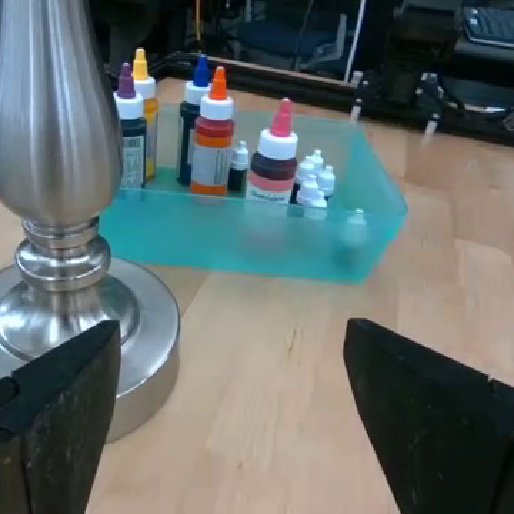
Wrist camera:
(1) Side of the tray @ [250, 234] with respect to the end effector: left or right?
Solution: right
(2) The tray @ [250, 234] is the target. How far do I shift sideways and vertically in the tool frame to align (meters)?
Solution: right by 0.029 meters, down by 0.041 meters
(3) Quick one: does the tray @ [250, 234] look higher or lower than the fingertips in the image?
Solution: higher
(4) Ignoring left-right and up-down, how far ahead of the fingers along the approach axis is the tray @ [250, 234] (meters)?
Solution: approximately 0.227 meters
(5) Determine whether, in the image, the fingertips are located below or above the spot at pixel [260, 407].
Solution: above
